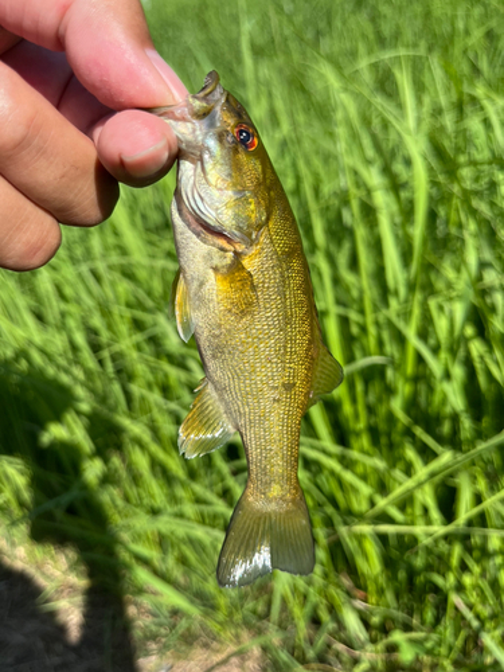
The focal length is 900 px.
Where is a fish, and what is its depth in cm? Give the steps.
Location: (245, 325)
Endpoints: (213, 71), (277, 567)
Span in the image = sqrt((277 - 213)**2 + (567 - 71)**2) = 500 px
True span ~ 10.8 cm
Distance from the camera = focal length * true span / span in the image = 900 * 10.8 / 500 = 19.4 cm
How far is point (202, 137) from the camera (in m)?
0.20
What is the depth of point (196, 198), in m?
0.19
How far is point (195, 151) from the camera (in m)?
0.20
